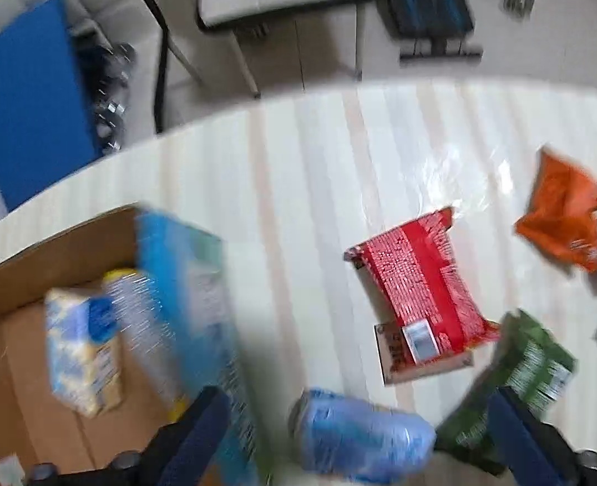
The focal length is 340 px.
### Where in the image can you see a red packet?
column 421, row 292

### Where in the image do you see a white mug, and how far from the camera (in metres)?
not found

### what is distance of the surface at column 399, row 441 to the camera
0.207 meters

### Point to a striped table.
column 310, row 192

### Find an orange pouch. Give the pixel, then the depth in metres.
column 560, row 220, 0.211 meters

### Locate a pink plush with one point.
not in the image

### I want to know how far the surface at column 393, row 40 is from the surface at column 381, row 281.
1.133 meters

